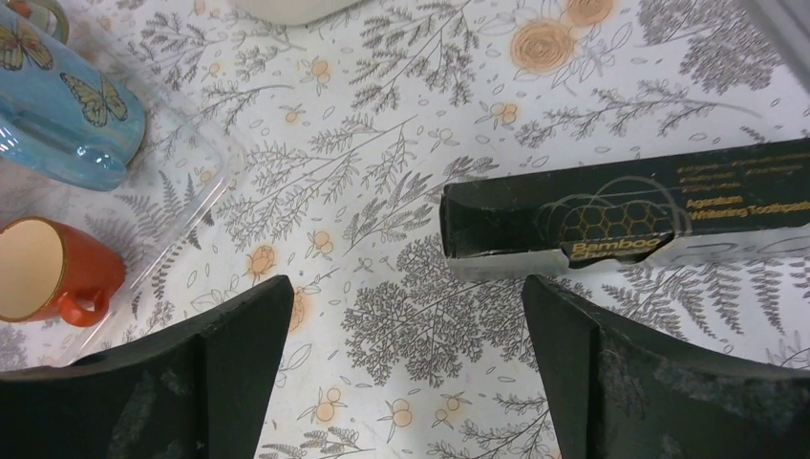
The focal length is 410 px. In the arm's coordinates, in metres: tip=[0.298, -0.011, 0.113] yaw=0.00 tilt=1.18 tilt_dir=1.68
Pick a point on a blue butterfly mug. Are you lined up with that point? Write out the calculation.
Blue butterfly mug: at (72, 115)
Where the gripper would land if it went straight down: (451, 313)
Offset right in the picture ≈ -0.239 m
Offset up in the picture ≈ 0.128 m
Picture right, in the arm's axes = (cos(yaw), sin(yaw)) = (cos(0.00), sin(0.00)) = (1.000, 0.000)
Picture up, in the arm's axes = (-sin(yaw), cos(yaw)) = (0.000, 1.000)
Move = offset right × picture right + offset up × picture up = -0.239 × (1.000, 0.000) + 0.128 × (0.000, 1.000) = (-0.239, 0.128) m
Target = tip + move = (0.298, -0.011) + (-0.239, 0.128) = (0.059, 0.117) m
Length of the move = √((-0.239)² + 0.128²) = 0.271 m
Lined up (within 0.02 m)? 0.271 ≥ 0.02, so no
